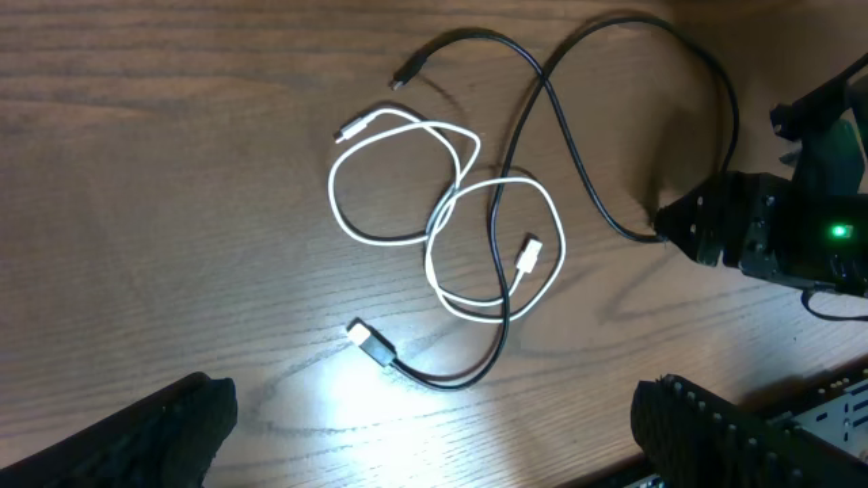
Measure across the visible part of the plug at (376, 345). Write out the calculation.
Actual size ≈ 4.2 cm
Edge pixels: (350, 324), (393, 360)
Apparent size = sqrt((393 - 350)^2 + (360 - 324)^2) = 56 px
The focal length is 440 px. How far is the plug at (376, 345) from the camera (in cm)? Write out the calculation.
Distance = focal length * actual size / apparent size = 440 * 4.2 / 56 = 33.0 cm
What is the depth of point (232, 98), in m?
0.278
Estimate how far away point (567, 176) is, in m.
0.354
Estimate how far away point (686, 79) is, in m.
0.371
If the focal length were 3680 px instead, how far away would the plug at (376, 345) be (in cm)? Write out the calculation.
Distance = focal length * actual size / apparent size = 3680 * 4.2 / 56 = 276.0 cm
